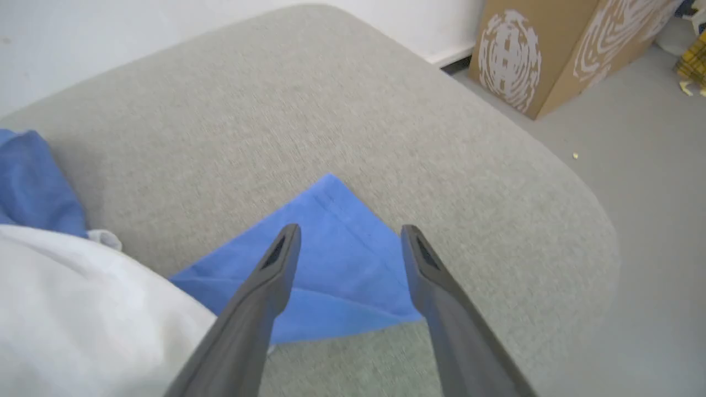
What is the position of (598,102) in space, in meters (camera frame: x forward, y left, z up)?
(0.665, -0.618, 0.292)

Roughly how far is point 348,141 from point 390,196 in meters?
0.059

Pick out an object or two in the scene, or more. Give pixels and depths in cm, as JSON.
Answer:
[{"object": "grey floor", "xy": [634, 166], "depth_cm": 54.7}, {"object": "brown cardboard box", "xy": [530, 55], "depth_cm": 58.4}]

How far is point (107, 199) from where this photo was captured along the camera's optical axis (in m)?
0.193

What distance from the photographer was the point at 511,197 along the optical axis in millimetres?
187

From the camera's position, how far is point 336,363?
0.449 ft

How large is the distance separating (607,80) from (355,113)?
2.891ft

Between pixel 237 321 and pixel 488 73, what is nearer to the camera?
pixel 237 321

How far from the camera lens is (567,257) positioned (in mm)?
164

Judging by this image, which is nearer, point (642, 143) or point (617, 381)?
point (617, 381)

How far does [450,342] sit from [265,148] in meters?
0.190

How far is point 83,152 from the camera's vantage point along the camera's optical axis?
9.07 inches

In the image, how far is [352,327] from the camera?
0.144 m

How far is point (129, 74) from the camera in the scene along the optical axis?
0.314m

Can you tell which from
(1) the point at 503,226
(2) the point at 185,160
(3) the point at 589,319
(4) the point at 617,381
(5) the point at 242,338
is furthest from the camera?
(4) the point at 617,381

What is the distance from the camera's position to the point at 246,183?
19.2 cm

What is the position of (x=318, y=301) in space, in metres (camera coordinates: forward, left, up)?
(0.148, 0.019, -0.045)

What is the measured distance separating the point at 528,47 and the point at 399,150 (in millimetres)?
597
